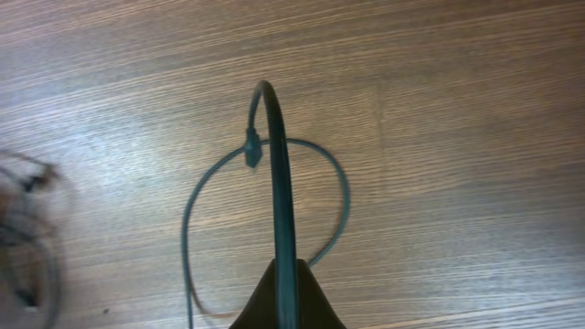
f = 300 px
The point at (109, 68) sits 27 cm from the camera.
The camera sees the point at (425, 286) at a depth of 27 cm.
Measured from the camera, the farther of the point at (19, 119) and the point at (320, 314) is the point at (19, 119).
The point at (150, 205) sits 28 cm from the camera.
